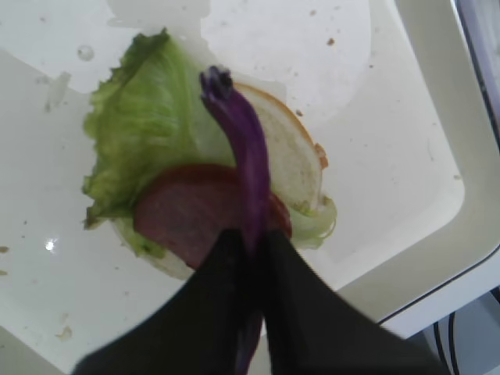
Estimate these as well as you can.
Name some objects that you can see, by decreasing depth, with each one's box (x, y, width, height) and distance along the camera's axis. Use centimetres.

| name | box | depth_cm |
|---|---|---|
| white plastic tray | [0, 0, 465, 372] | 19.4 |
| bread slice | [144, 84, 184, 196] | 16.3 |
| ham slice | [134, 164, 157, 105] | 13.7 |
| green lettuce leaf | [83, 30, 254, 228] | 13.5 |

